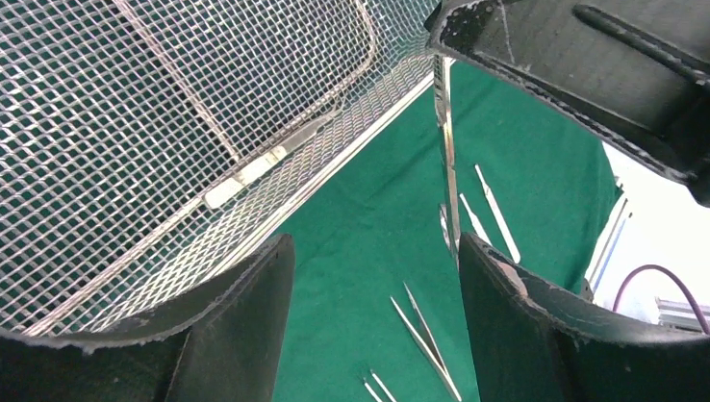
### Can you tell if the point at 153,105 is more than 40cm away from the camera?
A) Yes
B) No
B)

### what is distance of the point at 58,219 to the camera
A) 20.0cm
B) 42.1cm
A)

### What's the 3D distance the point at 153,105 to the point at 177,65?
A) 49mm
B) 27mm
B)

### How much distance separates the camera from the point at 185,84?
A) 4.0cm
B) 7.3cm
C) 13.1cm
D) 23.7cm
D)

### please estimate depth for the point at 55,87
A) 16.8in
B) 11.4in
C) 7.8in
C)

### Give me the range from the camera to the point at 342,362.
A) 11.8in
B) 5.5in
A)

